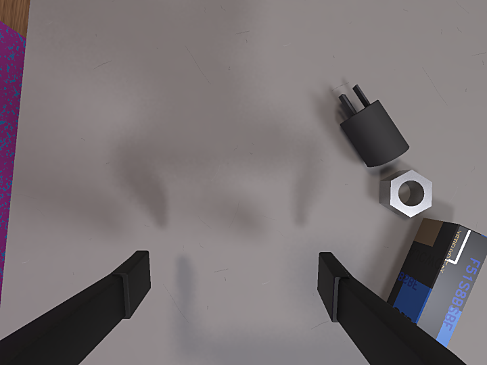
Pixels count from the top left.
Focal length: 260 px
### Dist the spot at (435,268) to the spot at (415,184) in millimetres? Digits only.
64

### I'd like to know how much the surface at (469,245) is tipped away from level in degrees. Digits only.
0

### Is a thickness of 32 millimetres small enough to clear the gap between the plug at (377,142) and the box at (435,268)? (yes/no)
yes

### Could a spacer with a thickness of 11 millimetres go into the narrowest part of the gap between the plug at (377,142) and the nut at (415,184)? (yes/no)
yes

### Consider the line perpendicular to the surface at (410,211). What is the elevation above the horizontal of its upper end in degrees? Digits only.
89

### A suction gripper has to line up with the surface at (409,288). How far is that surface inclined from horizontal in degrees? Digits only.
90

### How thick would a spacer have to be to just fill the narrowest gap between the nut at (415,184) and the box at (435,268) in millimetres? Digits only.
12

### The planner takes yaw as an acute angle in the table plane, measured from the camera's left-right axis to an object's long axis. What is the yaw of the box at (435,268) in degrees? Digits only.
66

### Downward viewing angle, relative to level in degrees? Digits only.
89

